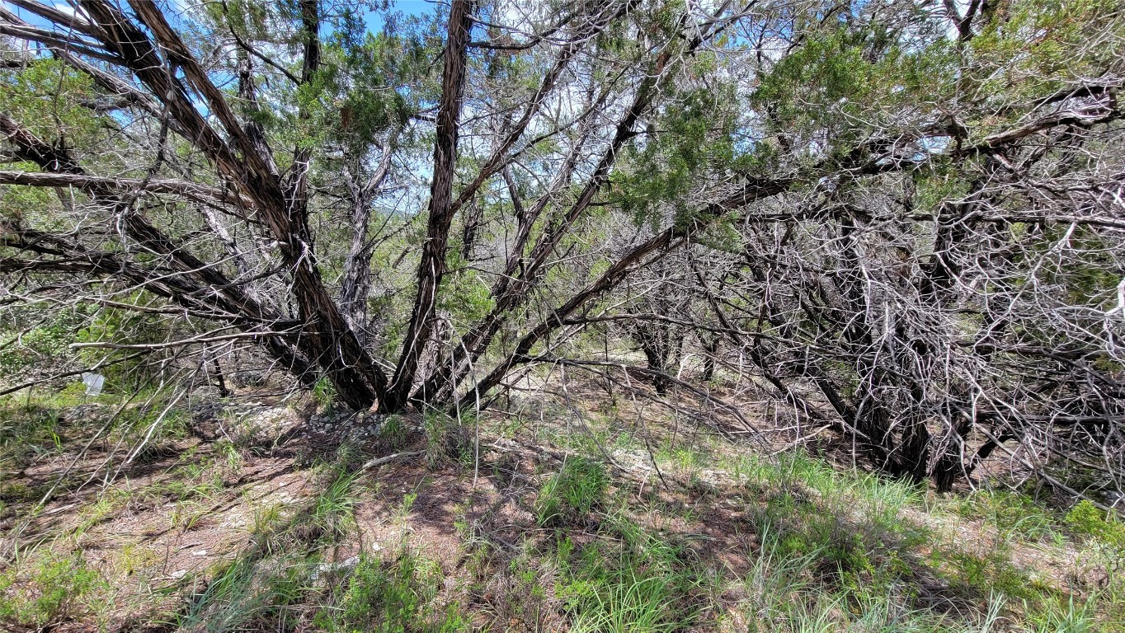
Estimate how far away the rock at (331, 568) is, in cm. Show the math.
Endpoints: (310, 574), (359, 561)
Real size: about 22.1 cm
Apparent size = sqrt((359 - 310)^2 + (574 - 561)^2) = 51 px
Focal length: about 430 px
Distance = focal length * real size / apparent size = 430 * 22.1 / 51 = 186.3 cm
